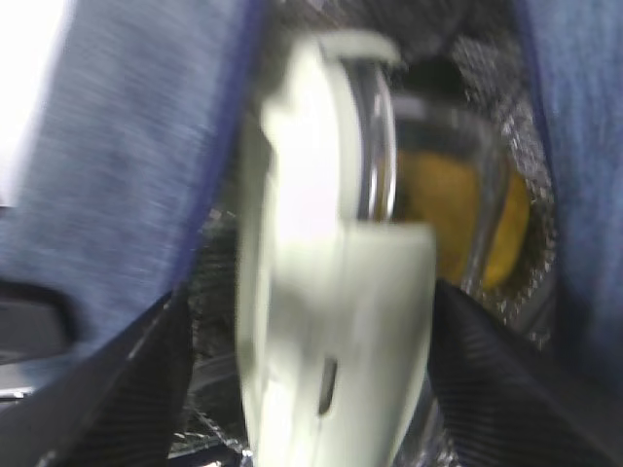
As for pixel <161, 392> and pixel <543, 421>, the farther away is pixel <161, 392>.
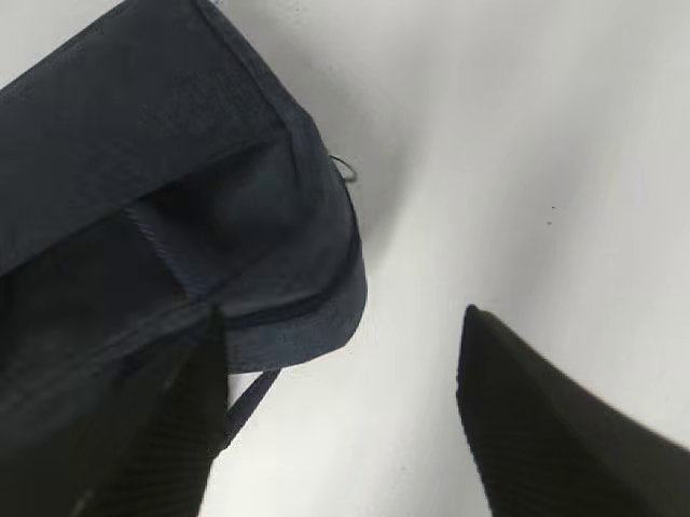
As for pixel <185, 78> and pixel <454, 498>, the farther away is pixel <454, 498>.
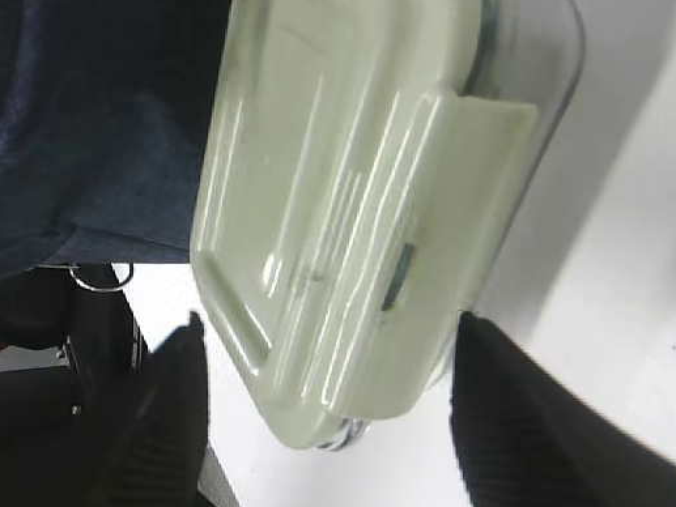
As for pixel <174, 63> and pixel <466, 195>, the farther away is pixel <174, 63>.
